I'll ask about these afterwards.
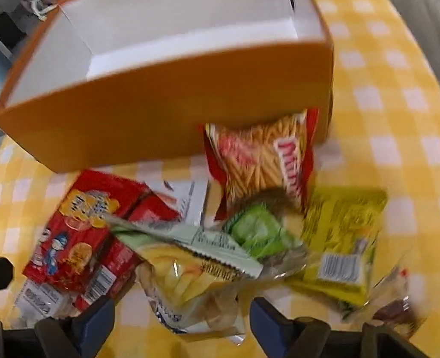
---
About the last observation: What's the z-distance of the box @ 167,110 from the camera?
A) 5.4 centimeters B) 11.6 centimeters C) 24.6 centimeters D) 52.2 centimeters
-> C)
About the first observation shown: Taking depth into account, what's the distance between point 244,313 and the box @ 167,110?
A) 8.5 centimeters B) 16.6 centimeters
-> B)
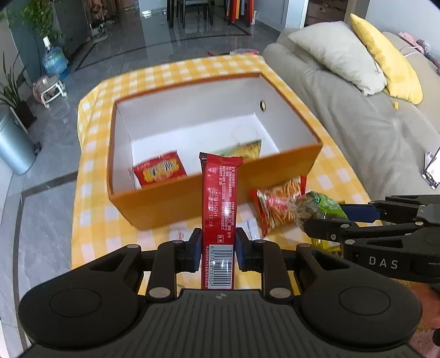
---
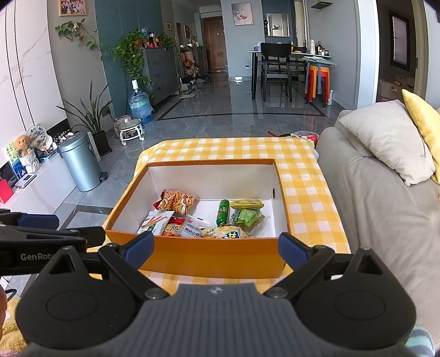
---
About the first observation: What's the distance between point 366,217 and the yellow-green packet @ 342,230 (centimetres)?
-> 1.9 centimeters
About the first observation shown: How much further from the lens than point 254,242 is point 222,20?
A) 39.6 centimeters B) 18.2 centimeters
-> B)
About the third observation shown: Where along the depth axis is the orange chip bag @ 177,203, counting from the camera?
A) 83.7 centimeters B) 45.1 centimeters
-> B)
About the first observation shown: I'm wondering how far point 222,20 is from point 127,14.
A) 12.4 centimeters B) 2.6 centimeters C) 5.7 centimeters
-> A)
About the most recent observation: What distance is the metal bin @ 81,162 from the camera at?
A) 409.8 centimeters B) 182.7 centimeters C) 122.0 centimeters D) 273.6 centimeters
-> C)
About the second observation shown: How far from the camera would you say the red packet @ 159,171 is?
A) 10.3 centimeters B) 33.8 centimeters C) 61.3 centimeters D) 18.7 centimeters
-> B)
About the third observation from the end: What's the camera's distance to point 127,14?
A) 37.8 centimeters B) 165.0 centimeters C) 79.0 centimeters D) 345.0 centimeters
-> A)
